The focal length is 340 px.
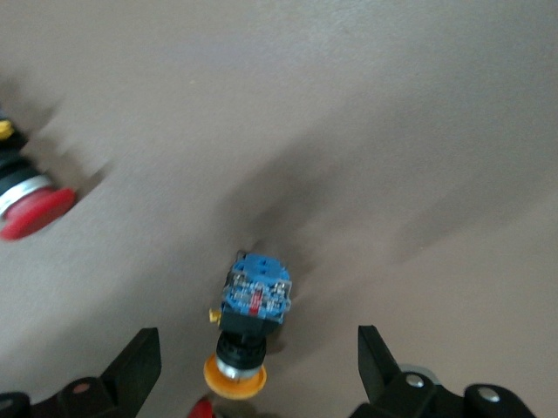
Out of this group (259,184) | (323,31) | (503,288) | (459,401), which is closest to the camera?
(459,401)

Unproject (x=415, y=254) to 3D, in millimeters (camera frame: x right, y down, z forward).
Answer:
(80, 26, 200)

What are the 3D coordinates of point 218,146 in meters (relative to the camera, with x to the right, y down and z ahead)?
(-0.033, -0.034, 0.179)

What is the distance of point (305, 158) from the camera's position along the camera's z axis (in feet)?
0.595

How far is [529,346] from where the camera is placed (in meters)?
0.222

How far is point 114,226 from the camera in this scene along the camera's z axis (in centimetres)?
19.2

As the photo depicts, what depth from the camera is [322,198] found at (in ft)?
0.618

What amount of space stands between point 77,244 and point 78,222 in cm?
1.4

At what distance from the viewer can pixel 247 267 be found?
182mm

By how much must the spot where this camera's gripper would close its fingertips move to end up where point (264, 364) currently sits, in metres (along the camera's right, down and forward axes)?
(0.000, 0.043, 0.061)

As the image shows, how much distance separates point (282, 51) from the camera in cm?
16.4

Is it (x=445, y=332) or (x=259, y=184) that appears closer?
(x=259, y=184)

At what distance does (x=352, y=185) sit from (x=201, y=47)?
10.5 cm

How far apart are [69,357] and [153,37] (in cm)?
20.4

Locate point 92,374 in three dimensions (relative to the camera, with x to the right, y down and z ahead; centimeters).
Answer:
(-12.6, 11.0, 22.4)

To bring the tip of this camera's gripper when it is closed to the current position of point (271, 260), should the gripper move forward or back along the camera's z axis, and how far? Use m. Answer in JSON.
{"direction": "forward", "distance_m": 0.031}

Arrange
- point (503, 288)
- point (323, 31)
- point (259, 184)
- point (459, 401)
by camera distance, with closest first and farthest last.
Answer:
point (459, 401), point (323, 31), point (259, 184), point (503, 288)

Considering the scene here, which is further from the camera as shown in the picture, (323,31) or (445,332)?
(445,332)

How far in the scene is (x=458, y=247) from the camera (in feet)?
0.653

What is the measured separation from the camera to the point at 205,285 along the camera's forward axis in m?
0.205

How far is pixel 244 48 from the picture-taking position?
163mm

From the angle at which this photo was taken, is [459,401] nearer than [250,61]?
Yes

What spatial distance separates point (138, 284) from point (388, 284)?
0.152 metres

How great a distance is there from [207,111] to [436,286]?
6.66 inches

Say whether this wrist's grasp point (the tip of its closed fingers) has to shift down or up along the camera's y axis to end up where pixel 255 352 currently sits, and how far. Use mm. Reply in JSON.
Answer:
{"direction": "down", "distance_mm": 21}

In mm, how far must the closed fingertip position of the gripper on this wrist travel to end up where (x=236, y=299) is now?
22
